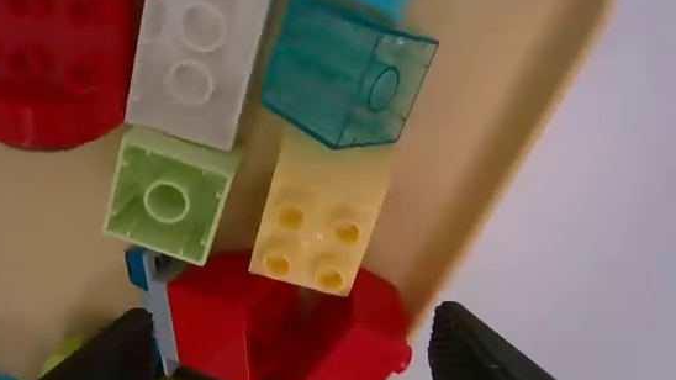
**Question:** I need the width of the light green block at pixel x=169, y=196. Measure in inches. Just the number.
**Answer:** 1.3

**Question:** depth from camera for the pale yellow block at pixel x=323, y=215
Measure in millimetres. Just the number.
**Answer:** 141

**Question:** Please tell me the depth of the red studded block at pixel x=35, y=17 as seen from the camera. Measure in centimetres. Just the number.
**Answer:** 12.4

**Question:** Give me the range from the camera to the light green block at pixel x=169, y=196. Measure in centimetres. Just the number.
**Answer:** 14.0

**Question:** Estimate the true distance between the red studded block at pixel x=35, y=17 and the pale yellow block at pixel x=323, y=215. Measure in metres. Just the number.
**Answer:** 0.094

